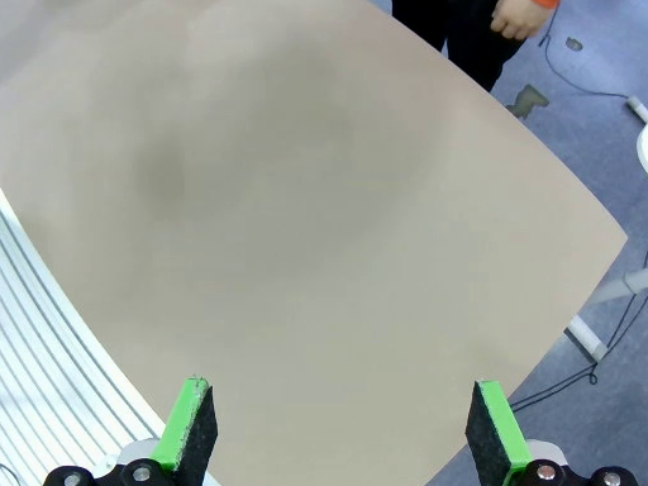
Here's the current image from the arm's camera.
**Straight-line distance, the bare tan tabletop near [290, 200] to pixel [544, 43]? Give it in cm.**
172.4cm

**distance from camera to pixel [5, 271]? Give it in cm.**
68.0cm

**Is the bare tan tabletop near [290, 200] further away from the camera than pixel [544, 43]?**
No

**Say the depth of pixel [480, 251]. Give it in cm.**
53.6cm

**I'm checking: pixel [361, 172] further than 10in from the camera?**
Yes

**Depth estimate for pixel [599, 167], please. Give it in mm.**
1552mm

